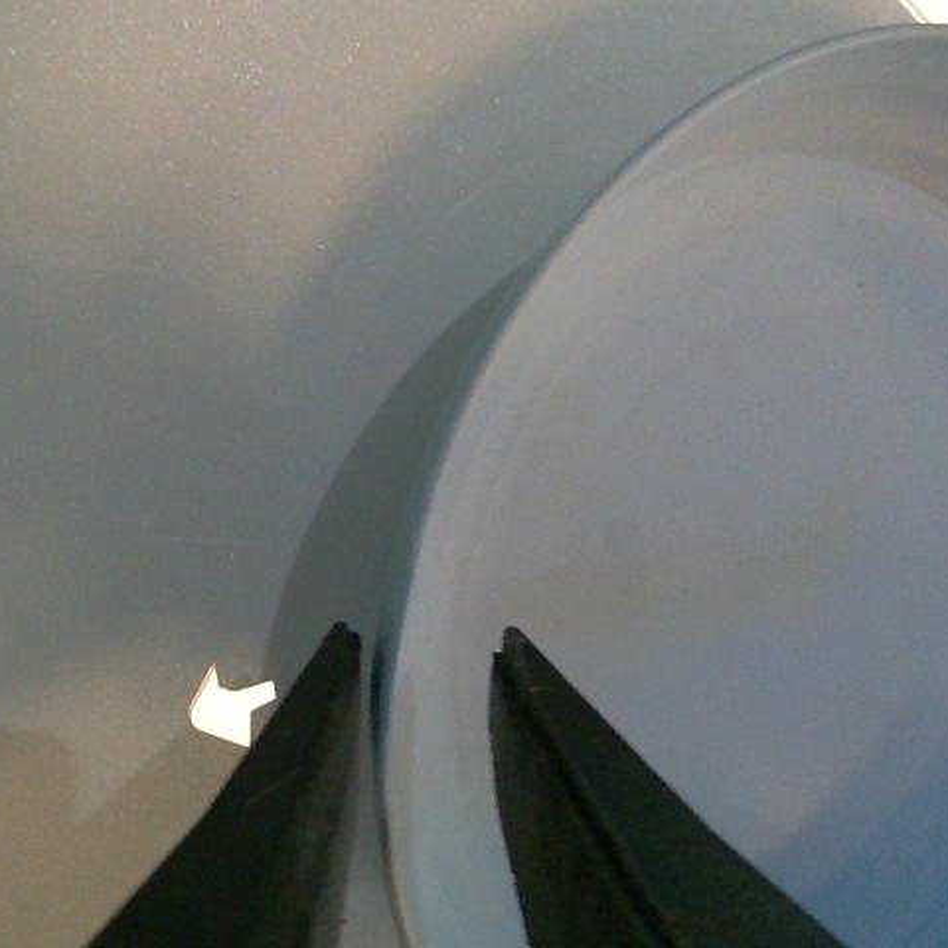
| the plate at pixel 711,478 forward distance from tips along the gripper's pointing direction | 0.04 m |
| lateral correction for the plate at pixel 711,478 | right |
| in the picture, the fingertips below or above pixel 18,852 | above |
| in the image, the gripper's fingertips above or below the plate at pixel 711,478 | below |
